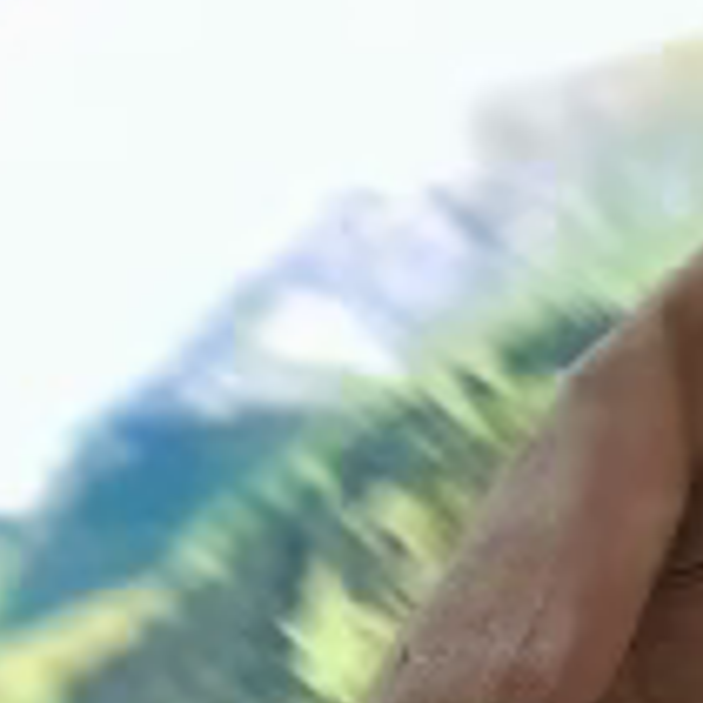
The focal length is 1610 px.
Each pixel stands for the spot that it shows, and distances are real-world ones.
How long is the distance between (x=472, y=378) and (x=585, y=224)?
0.09 metres

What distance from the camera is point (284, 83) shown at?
811mm

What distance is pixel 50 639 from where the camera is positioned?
695 millimetres

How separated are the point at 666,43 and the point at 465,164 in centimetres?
10.9

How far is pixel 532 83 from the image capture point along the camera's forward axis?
2.528ft

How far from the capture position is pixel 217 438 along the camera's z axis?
0.72 m

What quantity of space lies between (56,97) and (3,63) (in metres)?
0.04

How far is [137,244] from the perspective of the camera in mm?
785

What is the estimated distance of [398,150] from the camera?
0.77 m

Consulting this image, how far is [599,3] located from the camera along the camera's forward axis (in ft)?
2.57

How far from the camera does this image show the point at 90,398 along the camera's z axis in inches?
29.48

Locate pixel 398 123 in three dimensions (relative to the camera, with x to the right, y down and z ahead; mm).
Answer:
(23, -108, 780)

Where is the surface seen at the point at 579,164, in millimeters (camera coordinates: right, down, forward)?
(104, -85, 740)

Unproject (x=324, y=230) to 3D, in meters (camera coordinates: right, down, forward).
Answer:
(-0.012, -0.056, 0.760)

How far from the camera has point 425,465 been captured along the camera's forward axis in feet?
2.26

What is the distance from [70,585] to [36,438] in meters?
0.08

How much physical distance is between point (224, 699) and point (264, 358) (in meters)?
0.16

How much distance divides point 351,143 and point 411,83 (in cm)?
4.3
